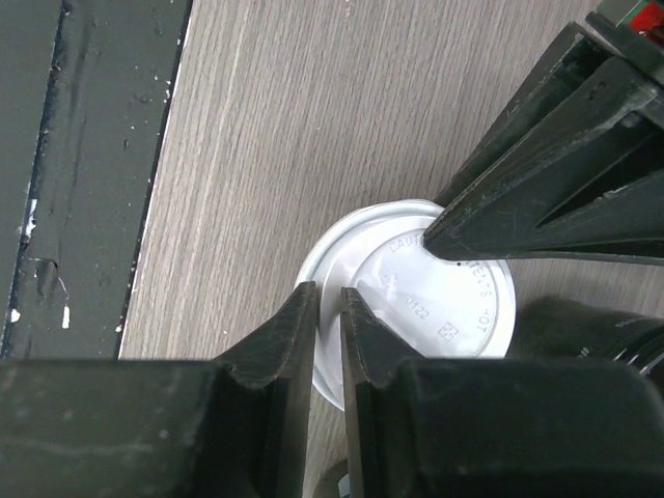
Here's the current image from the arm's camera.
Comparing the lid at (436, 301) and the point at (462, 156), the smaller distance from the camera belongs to the lid at (436, 301).
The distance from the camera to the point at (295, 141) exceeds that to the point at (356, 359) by 0.15 m.
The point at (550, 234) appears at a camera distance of 0.13 m.
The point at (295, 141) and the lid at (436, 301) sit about 0.13 m from each other.
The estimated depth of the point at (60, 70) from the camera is 0.21 m.
